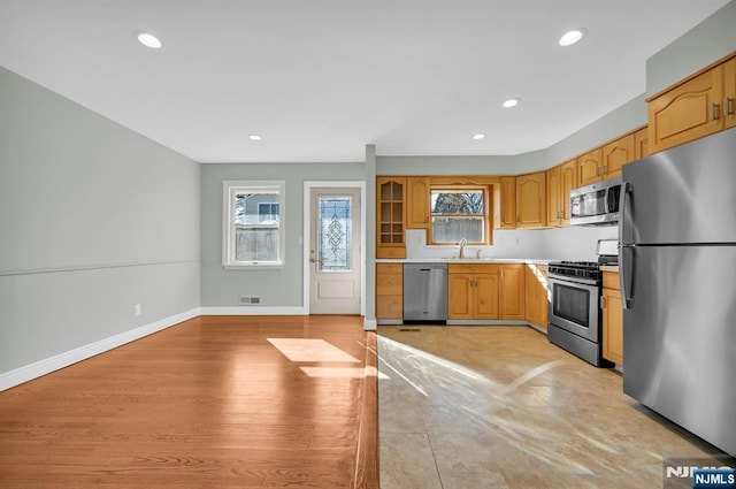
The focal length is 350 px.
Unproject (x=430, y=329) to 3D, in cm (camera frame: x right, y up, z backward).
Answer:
(86, -117, -479)

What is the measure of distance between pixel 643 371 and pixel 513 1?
249 cm

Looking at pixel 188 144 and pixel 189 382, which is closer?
pixel 189 382

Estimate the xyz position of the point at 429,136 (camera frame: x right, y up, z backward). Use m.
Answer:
(0.78, 1.37, -4.41)

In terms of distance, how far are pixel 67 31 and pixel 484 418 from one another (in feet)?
12.2

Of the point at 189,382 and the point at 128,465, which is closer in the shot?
the point at 128,465

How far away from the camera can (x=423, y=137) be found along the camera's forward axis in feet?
14.6

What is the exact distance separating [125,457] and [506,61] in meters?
3.55

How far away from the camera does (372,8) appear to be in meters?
2.06

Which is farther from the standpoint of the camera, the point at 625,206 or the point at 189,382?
the point at 189,382

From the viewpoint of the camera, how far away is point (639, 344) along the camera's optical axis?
2.36 meters

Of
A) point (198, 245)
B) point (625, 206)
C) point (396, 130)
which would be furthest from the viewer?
point (198, 245)

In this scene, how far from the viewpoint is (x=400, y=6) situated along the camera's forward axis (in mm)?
2041

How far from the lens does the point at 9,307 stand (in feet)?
9.00

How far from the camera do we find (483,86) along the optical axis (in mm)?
3068

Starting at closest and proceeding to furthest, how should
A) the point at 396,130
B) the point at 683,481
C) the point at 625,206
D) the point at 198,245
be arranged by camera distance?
1. the point at 683,481
2. the point at 625,206
3. the point at 396,130
4. the point at 198,245

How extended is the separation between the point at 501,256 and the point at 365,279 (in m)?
2.25

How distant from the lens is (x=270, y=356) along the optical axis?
3.53 m

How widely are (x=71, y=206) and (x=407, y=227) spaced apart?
3994 mm

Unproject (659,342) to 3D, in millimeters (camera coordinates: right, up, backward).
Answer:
(1851, -621, -2205)

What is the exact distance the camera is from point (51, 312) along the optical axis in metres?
3.09

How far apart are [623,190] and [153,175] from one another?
16.7 feet

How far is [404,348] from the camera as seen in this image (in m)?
3.89
